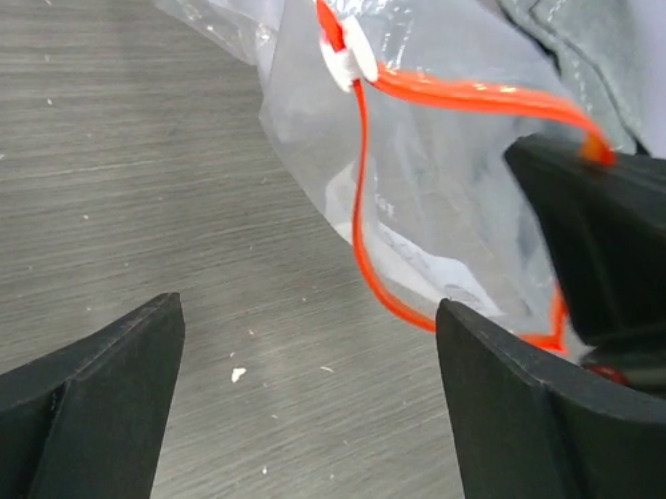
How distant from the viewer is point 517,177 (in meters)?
0.21

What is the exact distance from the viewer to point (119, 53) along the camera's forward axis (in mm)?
321

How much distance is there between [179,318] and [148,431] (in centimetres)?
3.6

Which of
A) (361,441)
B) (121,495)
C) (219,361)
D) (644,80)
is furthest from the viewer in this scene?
(644,80)

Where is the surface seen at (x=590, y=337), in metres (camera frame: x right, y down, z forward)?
(0.093, 0.032, 0.190)

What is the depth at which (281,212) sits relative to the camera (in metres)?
0.36

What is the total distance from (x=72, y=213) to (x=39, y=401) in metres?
0.25

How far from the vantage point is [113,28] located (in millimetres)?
322

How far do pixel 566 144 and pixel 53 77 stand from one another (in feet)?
0.91

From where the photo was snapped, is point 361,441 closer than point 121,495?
No

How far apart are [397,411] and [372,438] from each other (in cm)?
2.8

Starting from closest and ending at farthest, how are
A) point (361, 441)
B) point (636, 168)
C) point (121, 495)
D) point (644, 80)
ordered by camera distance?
1. point (121, 495)
2. point (636, 168)
3. point (361, 441)
4. point (644, 80)

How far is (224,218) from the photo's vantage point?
0.34 meters

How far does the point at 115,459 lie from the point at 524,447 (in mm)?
75

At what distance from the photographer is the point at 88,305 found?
28.9cm

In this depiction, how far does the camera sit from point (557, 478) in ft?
0.25

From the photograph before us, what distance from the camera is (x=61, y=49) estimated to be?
0.30 m

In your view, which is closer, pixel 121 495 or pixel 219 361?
pixel 121 495

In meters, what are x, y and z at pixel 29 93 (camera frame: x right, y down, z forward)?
(-0.174, -0.089, 0.291)

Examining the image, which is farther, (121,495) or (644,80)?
(644,80)

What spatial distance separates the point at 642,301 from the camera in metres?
0.17

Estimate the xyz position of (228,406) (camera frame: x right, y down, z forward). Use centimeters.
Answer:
(-6.5, 9.7, 32.1)

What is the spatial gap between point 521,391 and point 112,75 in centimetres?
31.3
